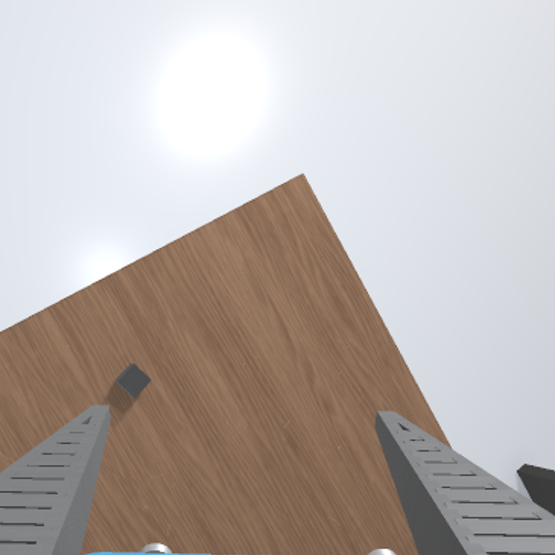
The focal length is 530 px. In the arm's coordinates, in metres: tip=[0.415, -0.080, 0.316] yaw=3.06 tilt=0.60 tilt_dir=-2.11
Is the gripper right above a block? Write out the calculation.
Block: at (133, 380)
Going straight down, the gripper lands at: (112, 375)
Offset right in the picture: about 0.014 m
Offset up in the picture: about -0.003 m
Picture right, in the arm's axes = (cos(yaw), sin(yaw)) = (cos(3.06), sin(3.06)) = (-0.997, 0.082)
Picture up, in the arm's axes = (-sin(yaw), cos(yaw)) = (-0.082, -0.997)
Move = offset right * picture right + offset up * picture up = 0.014 * (-0.997, 0.082) + (-0.003) * (-0.082, -0.997) = (-0.014, 0.004) m
Goal = tip + move = (0.415, -0.080) + (-0.014, 0.004) = (0.401, -0.076) m
Length of the move = sqrt((-0.014)^2 + 0.004^2) = 0.015 m
Lined up (within 0.02 m)? 0.015 < 0.02, so yes
